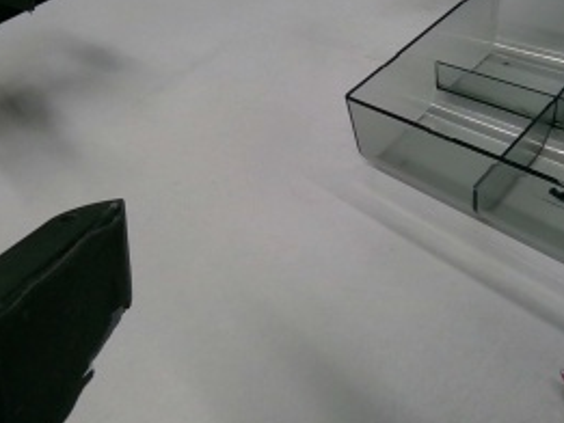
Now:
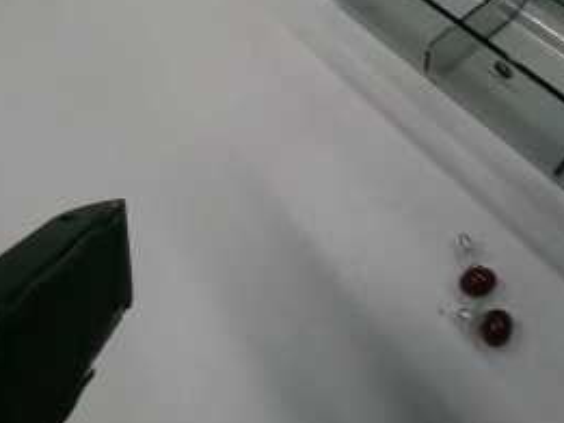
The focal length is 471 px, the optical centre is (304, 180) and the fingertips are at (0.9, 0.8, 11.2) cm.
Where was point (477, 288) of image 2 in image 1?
out of view
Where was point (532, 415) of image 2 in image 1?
out of view
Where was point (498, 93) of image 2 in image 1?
[550, 223]
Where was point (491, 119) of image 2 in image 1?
[551, 248]
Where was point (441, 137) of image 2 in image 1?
[504, 272]
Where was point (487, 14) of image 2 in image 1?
[519, 151]
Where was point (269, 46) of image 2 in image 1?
[313, 209]
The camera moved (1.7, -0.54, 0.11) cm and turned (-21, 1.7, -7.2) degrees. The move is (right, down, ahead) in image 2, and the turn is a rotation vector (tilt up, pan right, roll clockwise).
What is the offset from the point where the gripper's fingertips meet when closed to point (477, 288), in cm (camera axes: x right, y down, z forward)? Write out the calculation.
Match in image 1: out of view, so can't triangulate
Depth ≈ 14.7 cm
Right of the camera = (x - centre x) * depth / focal length = (477 - 304) * 14.7 / 471 = 5.4 cm
Down from the camera = (y - centre y) * depth / focal length = (288 - 180) * 14.7 / 471 = 3.4 cm
Offset = (right, down, depth) - fingertips = (5.4, 3.4, 14.7) - (0.9, 0.8, 11.2) = (4.5, 2.6, 3.5) cm
Between the fingers? no
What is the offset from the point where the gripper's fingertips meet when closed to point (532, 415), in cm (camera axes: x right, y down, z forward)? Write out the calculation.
Match in image 1: out of view, so can't triangulate
Depth ≈ 13.5 cm
Right of the camera = (x - centre x) * depth / focal length = (532 - 304) * 13.5 / 471 = 6.5 cm
Down from the camera = (y - centre y) * depth / focal length = (415 - 180) * 13.5 / 471 = 6.7 cm
Offset = (right, down, depth) - fingertips = (6.5, 6.7, 13.5) - (0.9, 0.8, 11.2) = (5.6, 5.9, 2.3) cm
Between the fingers? no
